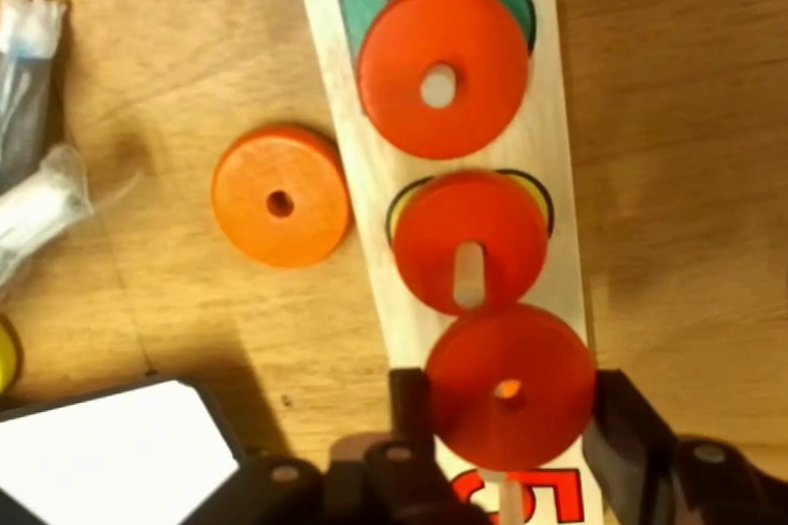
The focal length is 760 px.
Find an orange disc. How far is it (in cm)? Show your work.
Location: (445, 59)
Opposite edges: (357, 71), (528, 71)
Apparent size = 528 - 357 = 171 px
Actual size ≈ 3.8 cm
Depth = focal length * actual size / apparent size = 760 * 3.8 / 171 = 16.9 cm
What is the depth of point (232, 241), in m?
0.200
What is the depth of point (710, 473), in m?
0.120
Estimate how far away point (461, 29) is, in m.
0.164
